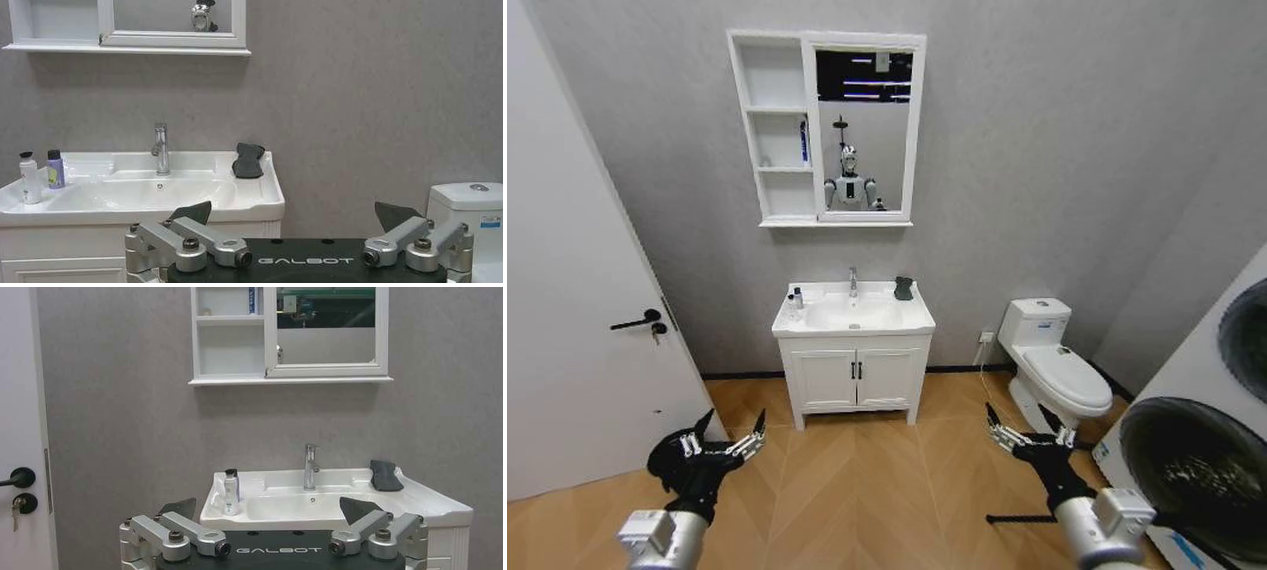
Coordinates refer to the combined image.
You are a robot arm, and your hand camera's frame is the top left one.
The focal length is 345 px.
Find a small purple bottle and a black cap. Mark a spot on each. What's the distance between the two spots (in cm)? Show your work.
Small purple bottle: pixel (56, 169), depth ≈ 107.7 cm
Black cap: pixel (26, 155), depth ≈ 93.5 cm
Offset across the image ≈ 5.7 cm
Depth offset = 107.7 - 93.5 = 14.2 cm
Distance = √(offset across the image² + depth offset²) = √(5.7² + 14.2²) = 15.3 cm
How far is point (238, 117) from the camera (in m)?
1.320
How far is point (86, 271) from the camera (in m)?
0.884
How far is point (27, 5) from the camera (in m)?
1.154
